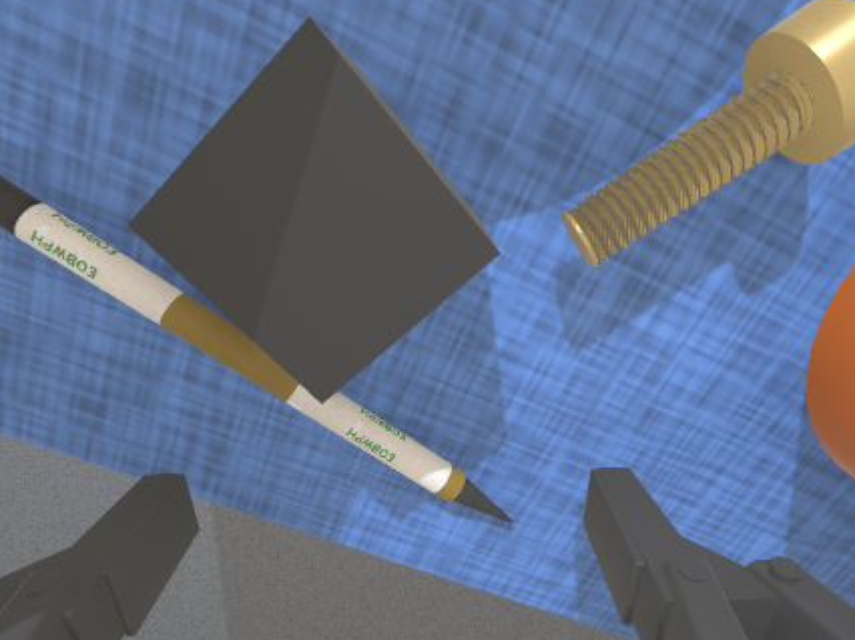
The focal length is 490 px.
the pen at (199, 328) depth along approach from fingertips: 8 millimeters
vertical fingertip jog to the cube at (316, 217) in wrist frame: up by 62 millimeters
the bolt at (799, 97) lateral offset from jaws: right by 67 millimeters
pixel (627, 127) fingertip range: 89 millimeters
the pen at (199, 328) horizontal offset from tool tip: left by 37 millimeters
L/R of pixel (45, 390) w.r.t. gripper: left
